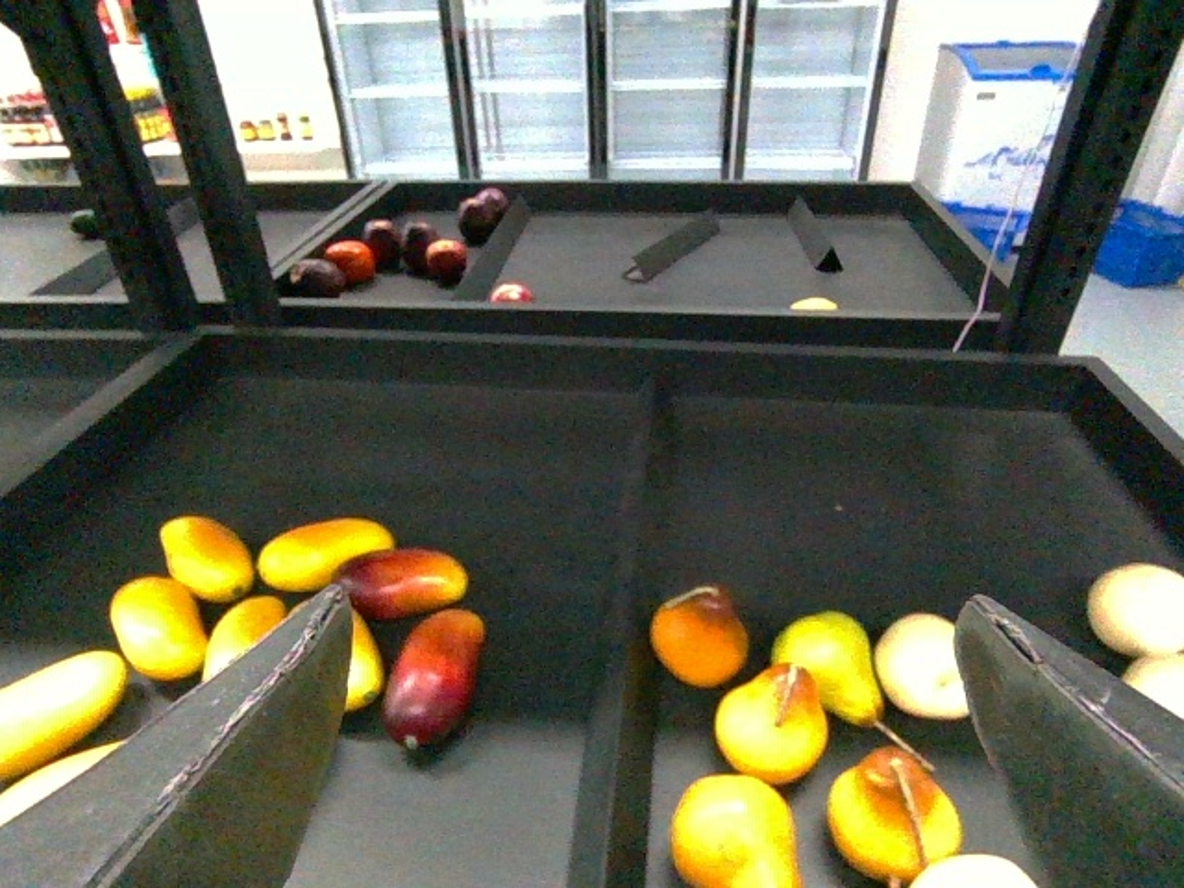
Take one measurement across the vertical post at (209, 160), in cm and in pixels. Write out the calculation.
Real size ≈ 6.5 cm
Opposite edges: (188, 167), (237, 152)
Size in the image = √((237 - 188)² + (167 - 152)²) = 51 px
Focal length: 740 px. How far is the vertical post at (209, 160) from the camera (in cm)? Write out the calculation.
Depth = focal length × real size / size in the image = 740 × 6.5 / 51 = 94.3 cm
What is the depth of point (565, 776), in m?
0.517
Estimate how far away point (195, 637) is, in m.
0.604
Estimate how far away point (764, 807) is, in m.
0.438
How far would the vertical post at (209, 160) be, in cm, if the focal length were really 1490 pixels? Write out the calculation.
Depth = focal length × real size / size in the image = 1490 × 6.5 / 51 = 189.9 cm
